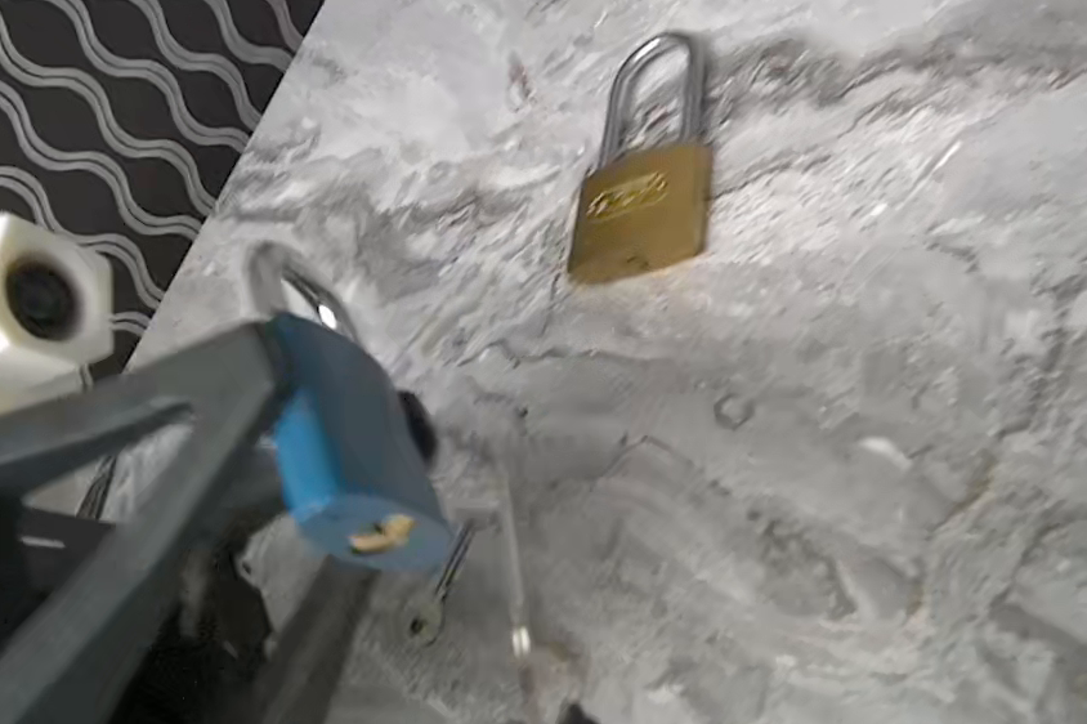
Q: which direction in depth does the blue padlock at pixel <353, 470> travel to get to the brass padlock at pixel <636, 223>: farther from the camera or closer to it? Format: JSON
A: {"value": "farther"}
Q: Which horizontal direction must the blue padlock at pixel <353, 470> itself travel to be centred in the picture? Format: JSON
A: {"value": "right"}
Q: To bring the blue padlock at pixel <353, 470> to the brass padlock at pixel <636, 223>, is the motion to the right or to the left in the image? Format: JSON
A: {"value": "right"}
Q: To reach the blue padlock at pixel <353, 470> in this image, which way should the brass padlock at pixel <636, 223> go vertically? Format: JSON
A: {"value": "down"}
